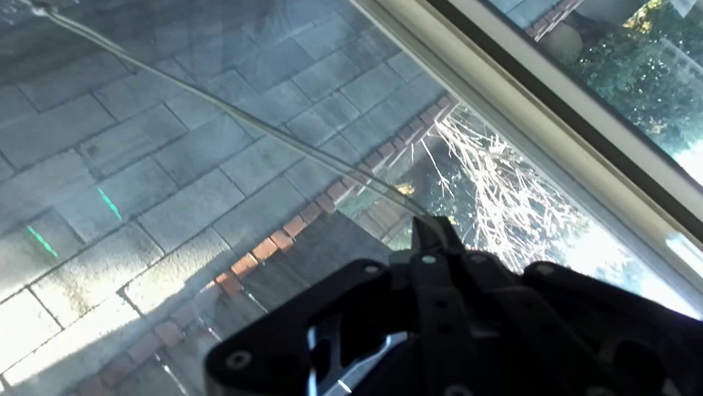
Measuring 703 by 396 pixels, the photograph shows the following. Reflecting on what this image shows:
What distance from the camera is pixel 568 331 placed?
0.286 ft

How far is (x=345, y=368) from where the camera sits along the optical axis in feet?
0.37

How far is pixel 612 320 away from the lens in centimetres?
10.2

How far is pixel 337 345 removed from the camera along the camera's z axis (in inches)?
4.37

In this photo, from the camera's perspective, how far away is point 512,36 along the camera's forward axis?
373 millimetres

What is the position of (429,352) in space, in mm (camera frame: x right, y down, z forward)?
(15, 30, 80)

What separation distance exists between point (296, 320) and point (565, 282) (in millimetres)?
75

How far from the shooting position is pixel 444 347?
81 millimetres

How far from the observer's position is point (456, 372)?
2.89 inches

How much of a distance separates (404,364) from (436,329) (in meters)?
0.01

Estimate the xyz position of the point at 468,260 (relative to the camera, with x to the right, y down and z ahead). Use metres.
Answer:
(0.036, 0.019, 0.126)

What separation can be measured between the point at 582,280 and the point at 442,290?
4.3cm

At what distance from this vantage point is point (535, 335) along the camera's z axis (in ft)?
0.28

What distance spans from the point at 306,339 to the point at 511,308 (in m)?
0.05

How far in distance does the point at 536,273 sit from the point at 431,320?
45mm

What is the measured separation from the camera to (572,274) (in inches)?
4.60

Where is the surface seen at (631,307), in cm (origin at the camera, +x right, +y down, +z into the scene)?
(7.0, 2.7, 10.2)
